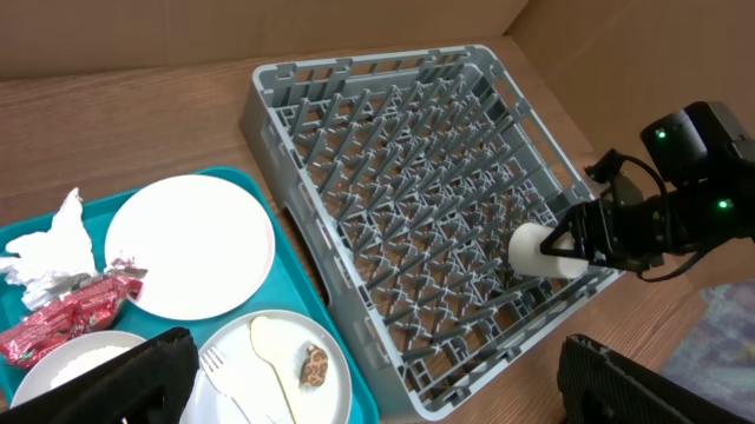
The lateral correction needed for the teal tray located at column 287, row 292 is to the left.
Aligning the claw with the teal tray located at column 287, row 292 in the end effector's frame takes 119 mm to the left and 240 mm down.
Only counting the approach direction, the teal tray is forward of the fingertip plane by 331 mm.
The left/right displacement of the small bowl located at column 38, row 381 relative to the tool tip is 308 mm to the left.
